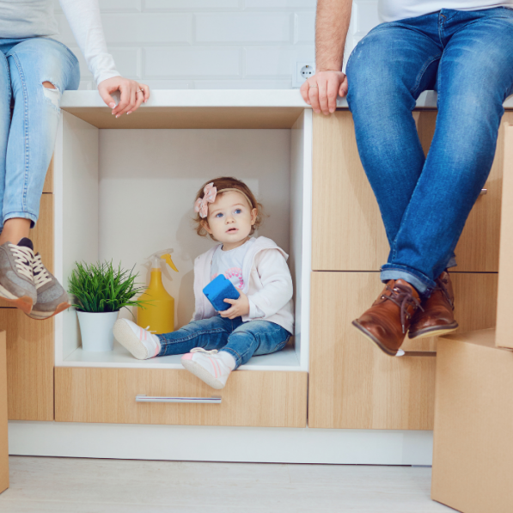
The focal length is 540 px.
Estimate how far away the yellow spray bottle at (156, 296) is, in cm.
146.9
